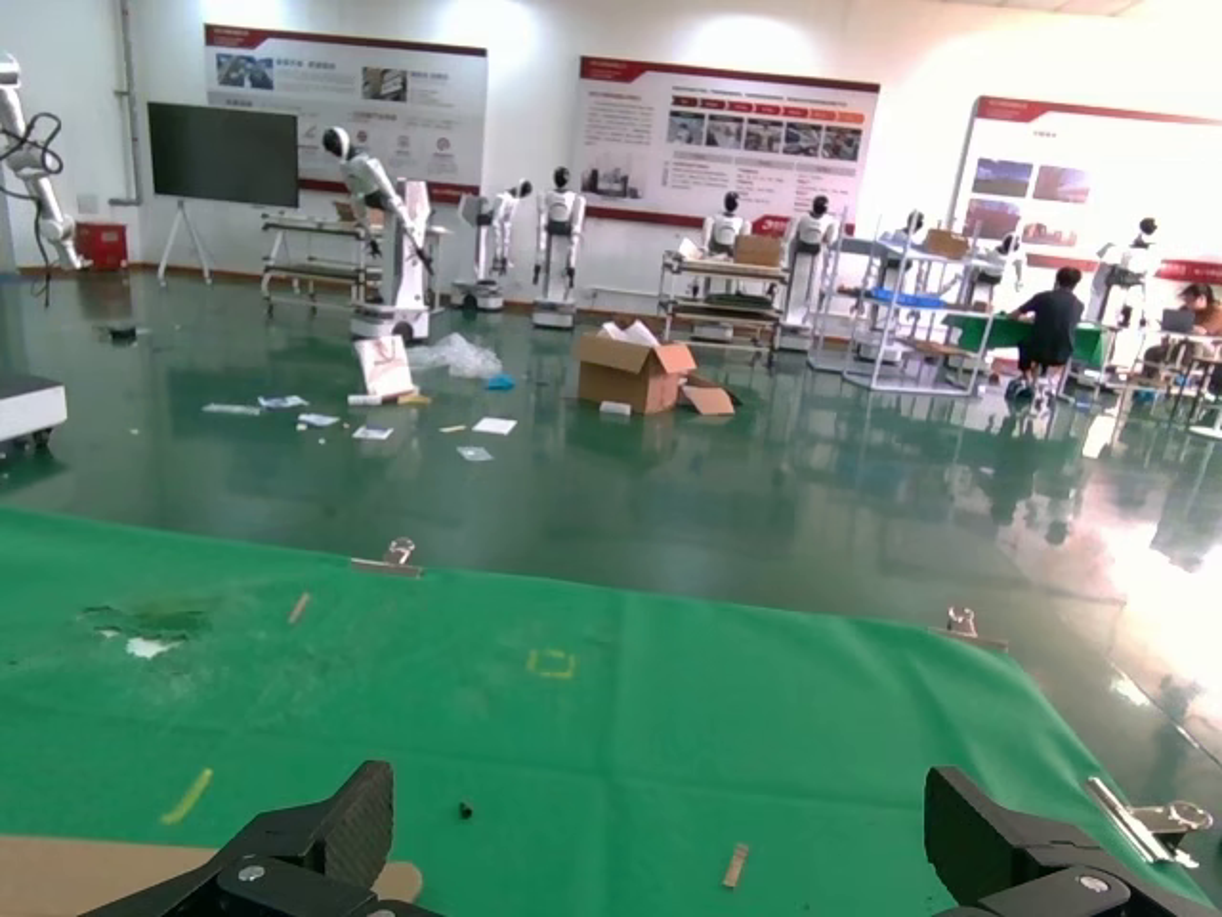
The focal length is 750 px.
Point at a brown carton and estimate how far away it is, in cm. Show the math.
Location: (631, 373)
Opposite edges: (580, 368), (680, 381)
Size in the image = sqrt((680 - 580)^2 + (381 - 368)^2) = 101 px
Real size ≈ 58.7 cm
Distance = focal length * real size / size in the image = 750 * 58.7 / 101 = 435.9 cm
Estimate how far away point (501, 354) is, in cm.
563.3
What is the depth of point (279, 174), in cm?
708.2
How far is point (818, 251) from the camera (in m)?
6.41
